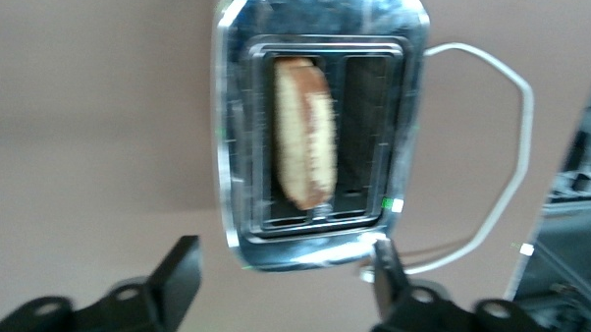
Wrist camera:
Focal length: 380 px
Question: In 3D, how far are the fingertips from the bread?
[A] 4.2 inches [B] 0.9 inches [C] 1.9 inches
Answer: A

